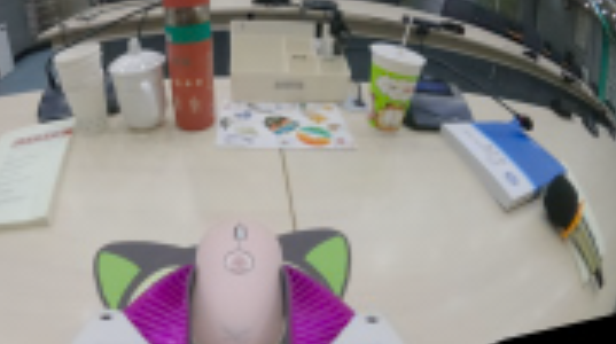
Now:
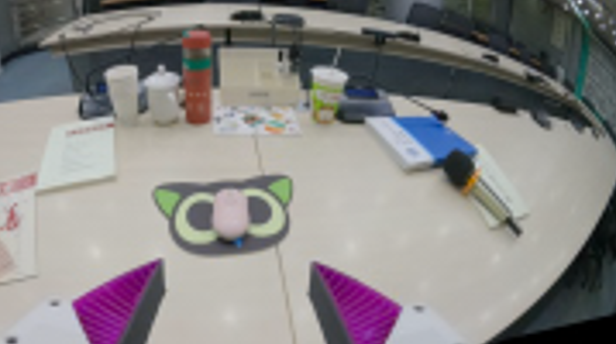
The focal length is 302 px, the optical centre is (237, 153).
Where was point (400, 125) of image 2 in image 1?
[486, 135]
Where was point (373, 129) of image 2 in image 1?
[455, 140]
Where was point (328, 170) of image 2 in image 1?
[406, 214]
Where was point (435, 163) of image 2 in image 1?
[534, 194]
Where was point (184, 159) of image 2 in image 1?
[159, 193]
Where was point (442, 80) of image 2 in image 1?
[481, 79]
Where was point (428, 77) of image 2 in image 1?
[468, 75]
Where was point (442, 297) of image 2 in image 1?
out of view
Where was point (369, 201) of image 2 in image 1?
[469, 270]
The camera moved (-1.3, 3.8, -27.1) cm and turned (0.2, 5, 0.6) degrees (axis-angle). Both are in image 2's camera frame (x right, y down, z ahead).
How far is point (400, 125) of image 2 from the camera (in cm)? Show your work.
Same point in image 1: (486, 135)
Lens distortion: too large to triangulate
Depth by eye ≈ 71.9 cm
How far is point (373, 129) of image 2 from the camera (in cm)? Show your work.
Same point in image 1: (455, 140)
Lens distortion: too large to triangulate
Depth by eye ≈ 71.5 cm
